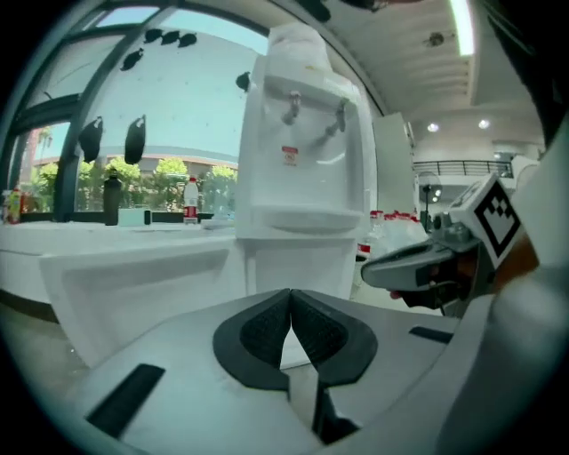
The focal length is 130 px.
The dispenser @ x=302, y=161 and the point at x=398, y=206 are 1615 mm apart.
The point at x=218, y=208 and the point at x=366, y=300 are 1033 mm apart.
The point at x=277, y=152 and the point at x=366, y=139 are 235 mm apart.
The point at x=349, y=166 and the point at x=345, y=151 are 42 mm apart.
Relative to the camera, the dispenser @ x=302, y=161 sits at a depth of 267 mm.
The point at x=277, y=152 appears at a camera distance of 249 mm.
